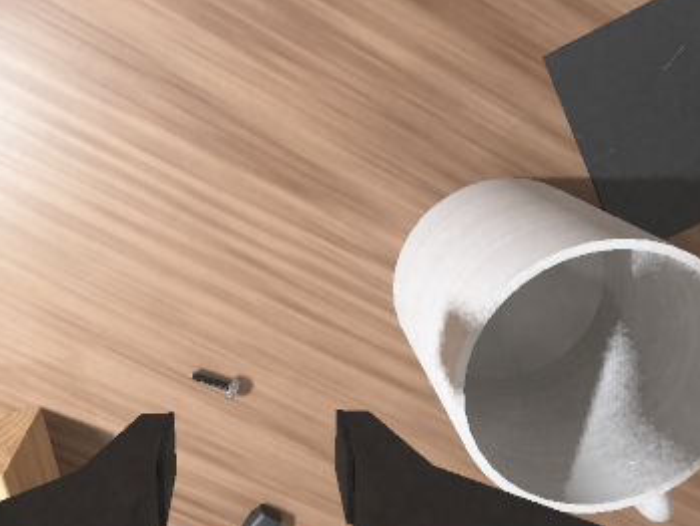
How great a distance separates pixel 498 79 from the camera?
11.46 inches

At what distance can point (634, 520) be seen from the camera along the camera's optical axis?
36.4 cm

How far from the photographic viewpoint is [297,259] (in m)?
0.30

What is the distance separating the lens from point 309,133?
0.941 feet

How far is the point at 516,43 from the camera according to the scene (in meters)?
0.29

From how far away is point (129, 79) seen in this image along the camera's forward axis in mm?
270

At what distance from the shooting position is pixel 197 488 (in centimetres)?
32.8

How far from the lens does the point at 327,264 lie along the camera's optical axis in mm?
304

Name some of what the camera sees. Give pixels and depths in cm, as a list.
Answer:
- tile (696,97): 30.2 cm
- mug (572,346): 32.6 cm
- bolt (217,384): 30.7 cm

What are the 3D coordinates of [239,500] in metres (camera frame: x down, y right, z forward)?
(0.109, -0.051, 0.333)

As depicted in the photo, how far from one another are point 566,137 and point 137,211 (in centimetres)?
17.5

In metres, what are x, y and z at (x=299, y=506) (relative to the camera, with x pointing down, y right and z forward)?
(0.112, -0.024, 0.338)
